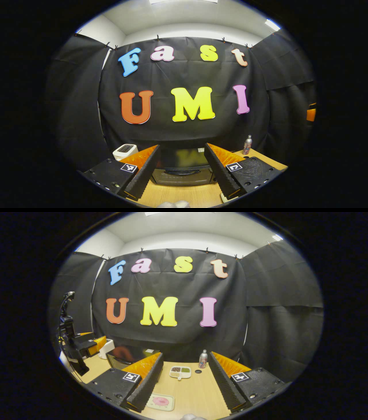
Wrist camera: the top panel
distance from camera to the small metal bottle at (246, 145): 19 in
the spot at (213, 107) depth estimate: 28 in
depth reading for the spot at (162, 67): 29 in
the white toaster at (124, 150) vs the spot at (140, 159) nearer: the spot at (140, 159)
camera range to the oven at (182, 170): 10 in
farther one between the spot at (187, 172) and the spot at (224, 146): the spot at (224, 146)
